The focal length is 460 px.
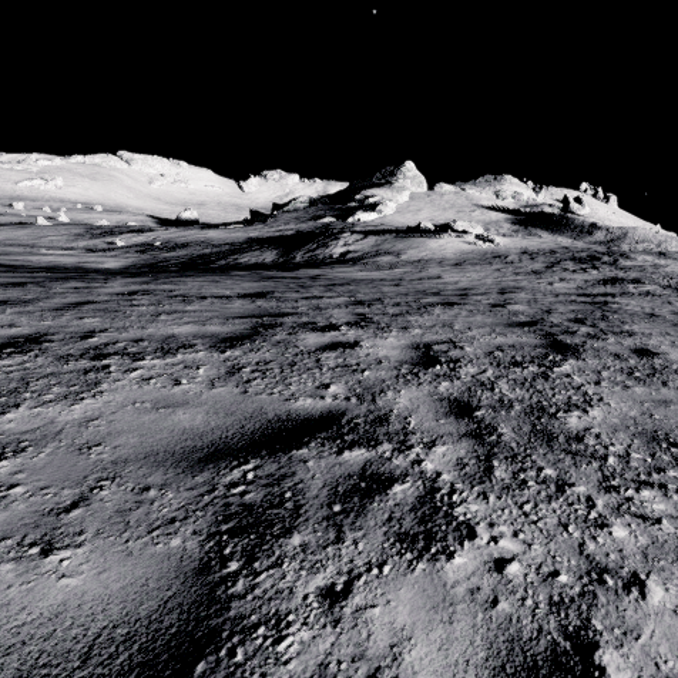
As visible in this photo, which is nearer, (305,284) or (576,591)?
(576,591)

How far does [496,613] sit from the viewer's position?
1679mm

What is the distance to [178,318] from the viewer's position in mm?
6186

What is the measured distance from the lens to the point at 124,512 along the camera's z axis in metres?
2.14

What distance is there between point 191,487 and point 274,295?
7190 mm

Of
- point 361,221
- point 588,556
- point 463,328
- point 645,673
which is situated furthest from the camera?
point 361,221

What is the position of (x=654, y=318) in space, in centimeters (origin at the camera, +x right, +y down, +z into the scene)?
(711, -48, 975)

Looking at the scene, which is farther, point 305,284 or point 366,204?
point 366,204

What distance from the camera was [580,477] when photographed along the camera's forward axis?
2.61m

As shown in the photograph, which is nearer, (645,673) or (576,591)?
(645,673)

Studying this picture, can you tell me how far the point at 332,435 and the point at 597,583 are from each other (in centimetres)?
159

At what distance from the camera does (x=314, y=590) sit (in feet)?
5.75

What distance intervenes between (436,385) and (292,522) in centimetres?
227

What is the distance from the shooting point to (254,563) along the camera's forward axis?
187 centimetres

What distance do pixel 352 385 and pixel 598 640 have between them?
257 cm

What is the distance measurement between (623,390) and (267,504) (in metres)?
3.63

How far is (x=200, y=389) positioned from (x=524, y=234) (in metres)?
58.5

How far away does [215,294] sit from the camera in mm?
8958

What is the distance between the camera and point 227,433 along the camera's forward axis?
293cm

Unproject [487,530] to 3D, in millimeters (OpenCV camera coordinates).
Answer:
(683, 858, 2124)

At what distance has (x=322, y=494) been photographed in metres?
2.34

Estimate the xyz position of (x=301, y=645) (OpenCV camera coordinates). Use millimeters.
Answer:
(-109, 943, 1535)

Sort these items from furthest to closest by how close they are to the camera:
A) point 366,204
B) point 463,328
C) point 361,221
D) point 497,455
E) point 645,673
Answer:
1. point 366,204
2. point 361,221
3. point 463,328
4. point 497,455
5. point 645,673
